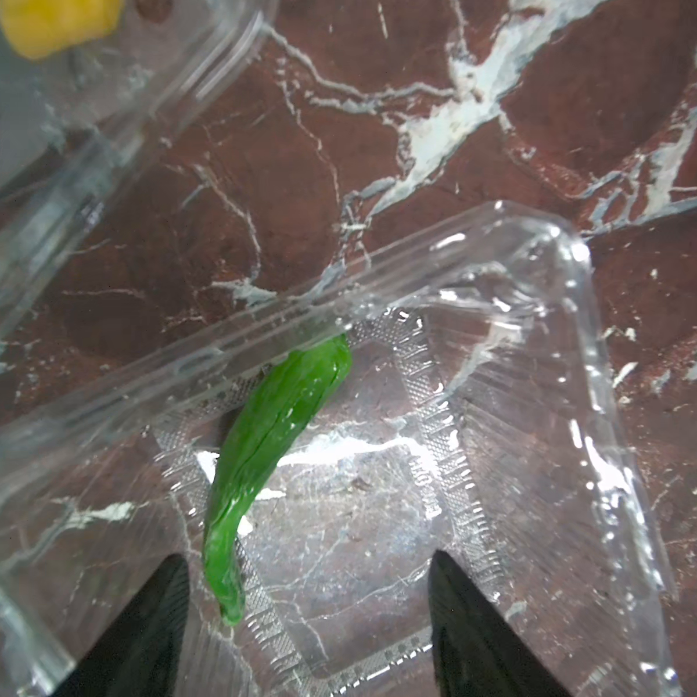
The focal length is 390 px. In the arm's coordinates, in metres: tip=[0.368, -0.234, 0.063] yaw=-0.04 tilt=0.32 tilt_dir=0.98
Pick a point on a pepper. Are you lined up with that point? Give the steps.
Pepper: pixel (297, 385)
Spot straight below the gripper: (285, 474)
Gap right in the image ≈ 0.003 m
Gap up in the image ≈ 0.034 m
Image right, in the arm's axes = (cos(yaw), sin(yaw)) = (cos(-0.04), sin(-0.04)) = (0.999, -0.040)
Image up, in the arm's axes = (-sin(yaw), cos(yaw)) = (0.040, 0.999)
Move = gap right × image right + gap up × image up = 0.003 × (0.999, -0.040) + 0.034 × (0.040, 0.999) = (0.004, 0.034) m
New position = tip + move = (0.368, -0.234) + (0.004, 0.034) = (0.372, -0.200) m
Distance to move = √(0.004² + 0.034²) = 0.034 m
Lined up (within 0.02 m)? 0.034 ≥ 0.02, so no
